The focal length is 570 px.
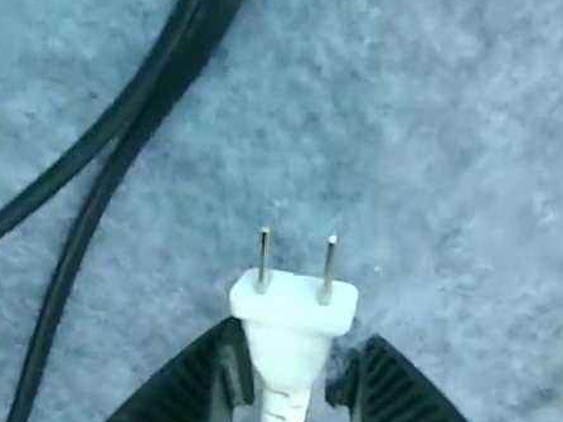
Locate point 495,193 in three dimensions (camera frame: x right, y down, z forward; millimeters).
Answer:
(48, -4, 124)

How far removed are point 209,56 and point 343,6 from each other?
2.9cm

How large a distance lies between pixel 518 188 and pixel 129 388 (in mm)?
105

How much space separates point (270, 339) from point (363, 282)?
0.033 meters

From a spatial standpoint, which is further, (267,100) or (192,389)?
(267,100)

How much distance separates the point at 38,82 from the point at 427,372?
110 millimetres

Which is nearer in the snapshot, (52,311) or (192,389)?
(192,389)

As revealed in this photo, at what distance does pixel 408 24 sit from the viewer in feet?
0.380

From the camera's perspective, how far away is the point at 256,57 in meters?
0.119

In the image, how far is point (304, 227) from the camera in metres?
0.129

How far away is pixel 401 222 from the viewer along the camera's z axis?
12.7 centimetres

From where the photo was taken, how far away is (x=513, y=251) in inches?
5.00

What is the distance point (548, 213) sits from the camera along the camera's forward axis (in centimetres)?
12.4

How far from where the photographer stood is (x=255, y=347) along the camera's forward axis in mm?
110

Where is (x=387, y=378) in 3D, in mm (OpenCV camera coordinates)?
(20, 32, 105)

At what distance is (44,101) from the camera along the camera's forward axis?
0.410ft

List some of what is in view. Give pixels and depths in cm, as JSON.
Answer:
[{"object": "white two-prong plug", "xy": [291, 299], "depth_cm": 10.6}]
